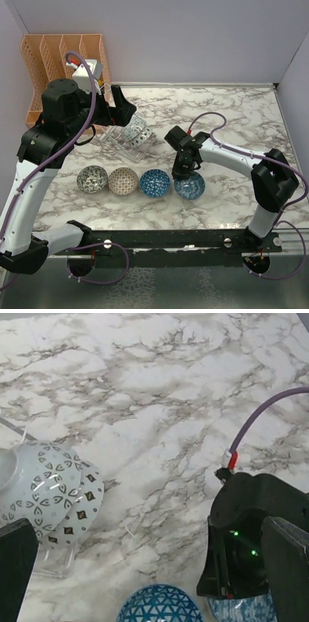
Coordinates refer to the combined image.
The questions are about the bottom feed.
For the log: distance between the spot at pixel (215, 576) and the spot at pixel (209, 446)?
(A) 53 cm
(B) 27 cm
B

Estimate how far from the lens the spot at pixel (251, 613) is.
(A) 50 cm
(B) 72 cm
A

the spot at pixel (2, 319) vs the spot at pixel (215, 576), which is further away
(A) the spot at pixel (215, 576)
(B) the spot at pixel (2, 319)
B

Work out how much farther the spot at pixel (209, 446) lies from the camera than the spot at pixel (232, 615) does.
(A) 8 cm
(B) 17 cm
B

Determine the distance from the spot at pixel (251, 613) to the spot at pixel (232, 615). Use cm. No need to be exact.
3 cm.

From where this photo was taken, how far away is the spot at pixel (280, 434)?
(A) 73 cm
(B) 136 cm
A

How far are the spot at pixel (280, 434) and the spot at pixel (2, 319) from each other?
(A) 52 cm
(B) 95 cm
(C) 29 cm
A

